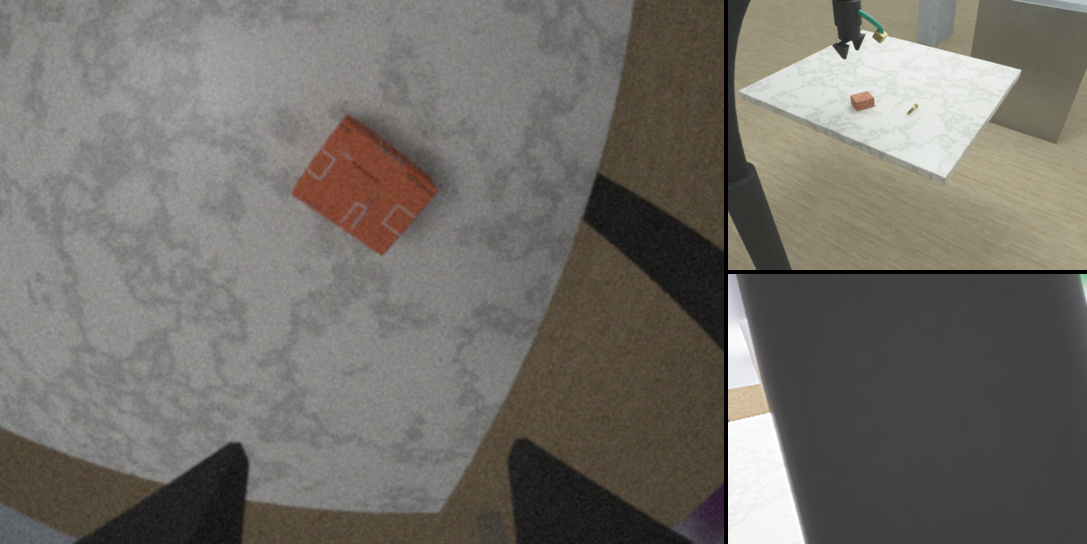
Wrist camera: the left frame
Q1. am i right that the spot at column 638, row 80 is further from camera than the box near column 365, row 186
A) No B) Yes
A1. B

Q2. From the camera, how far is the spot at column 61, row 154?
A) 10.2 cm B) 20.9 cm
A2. B

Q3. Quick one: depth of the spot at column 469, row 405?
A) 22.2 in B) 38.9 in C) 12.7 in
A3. C

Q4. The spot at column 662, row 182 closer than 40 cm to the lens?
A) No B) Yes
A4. A

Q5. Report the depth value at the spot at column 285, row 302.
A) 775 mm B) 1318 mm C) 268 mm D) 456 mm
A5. C

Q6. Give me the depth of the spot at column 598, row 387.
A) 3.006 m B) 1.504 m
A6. B

